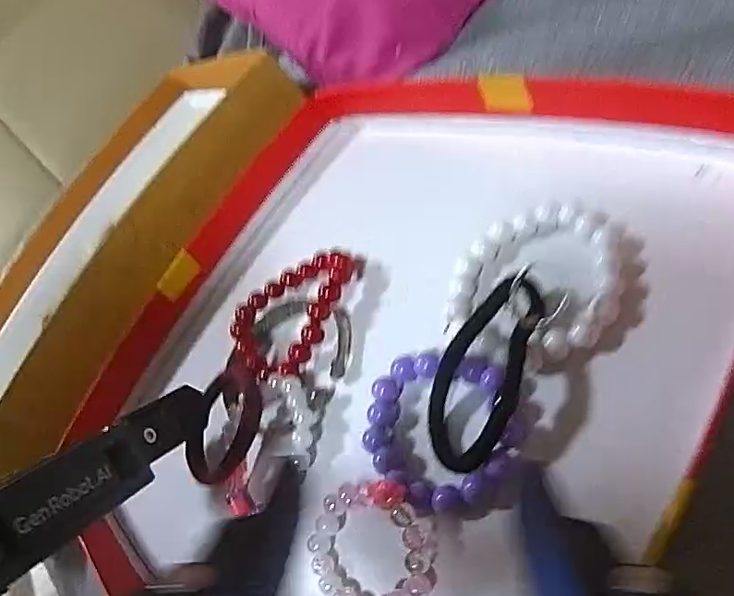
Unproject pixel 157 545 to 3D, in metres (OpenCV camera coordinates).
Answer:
(-0.095, 0.108, 0.223)

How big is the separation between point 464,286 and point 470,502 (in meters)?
0.077

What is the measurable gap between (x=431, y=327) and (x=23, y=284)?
1.287 feet

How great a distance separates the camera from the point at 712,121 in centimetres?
16.5

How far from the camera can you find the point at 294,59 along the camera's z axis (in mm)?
367

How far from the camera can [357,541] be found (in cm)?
17.2

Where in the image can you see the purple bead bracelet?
(388, 410)

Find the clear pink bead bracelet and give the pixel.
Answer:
[371,559]

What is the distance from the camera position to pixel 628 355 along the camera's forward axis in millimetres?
157

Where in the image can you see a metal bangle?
[342,348]

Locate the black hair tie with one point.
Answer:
(477,384)

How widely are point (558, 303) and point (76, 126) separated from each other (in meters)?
0.490

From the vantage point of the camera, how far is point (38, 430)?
0.298 metres

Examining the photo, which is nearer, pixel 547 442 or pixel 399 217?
pixel 547 442

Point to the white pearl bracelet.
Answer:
[580, 264]

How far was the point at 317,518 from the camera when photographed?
18.5 centimetres

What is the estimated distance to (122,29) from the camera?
0.491 metres

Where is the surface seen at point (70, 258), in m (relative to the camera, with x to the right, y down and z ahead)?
(-0.245, -0.034, 0.423)

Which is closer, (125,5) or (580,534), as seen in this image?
(580,534)

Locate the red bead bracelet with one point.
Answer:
(294, 307)

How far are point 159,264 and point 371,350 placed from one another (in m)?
0.173

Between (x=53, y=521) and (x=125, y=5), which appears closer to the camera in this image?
(x=53, y=521)

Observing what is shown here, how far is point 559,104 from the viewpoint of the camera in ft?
0.704
